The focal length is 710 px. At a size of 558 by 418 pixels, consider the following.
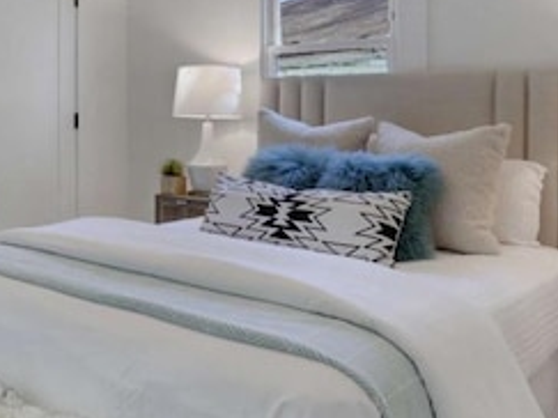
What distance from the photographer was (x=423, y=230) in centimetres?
262

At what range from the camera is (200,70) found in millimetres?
3849

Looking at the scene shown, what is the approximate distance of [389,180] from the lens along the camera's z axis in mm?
2673

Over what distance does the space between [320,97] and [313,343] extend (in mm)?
2255

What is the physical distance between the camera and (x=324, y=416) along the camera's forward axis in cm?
138

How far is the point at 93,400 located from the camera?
1683 mm

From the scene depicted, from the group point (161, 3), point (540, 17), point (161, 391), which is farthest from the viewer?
point (161, 3)

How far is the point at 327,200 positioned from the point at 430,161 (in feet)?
1.40

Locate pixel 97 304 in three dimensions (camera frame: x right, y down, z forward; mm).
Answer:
(-477, 249, 1845)

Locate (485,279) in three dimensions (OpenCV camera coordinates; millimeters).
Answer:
(618, 204, 2436)

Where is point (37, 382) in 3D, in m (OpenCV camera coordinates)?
(-0.62, 0.44, 1.80)

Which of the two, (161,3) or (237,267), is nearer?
(237,267)

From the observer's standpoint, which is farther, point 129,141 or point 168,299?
point 129,141

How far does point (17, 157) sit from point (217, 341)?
2824 mm

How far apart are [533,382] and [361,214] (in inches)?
29.2

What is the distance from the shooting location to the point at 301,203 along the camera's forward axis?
261 cm

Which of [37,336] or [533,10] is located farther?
[533,10]

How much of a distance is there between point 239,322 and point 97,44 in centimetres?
322

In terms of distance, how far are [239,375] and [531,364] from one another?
1235mm

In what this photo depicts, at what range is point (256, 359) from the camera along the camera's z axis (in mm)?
1525

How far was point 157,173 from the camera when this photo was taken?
4.54 meters

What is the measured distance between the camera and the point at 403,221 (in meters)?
2.57

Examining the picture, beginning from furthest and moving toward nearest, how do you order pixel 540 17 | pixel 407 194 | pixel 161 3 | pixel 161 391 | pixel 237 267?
pixel 161 3
pixel 540 17
pixel 407 194
pixel 237 267
pixel 161 391
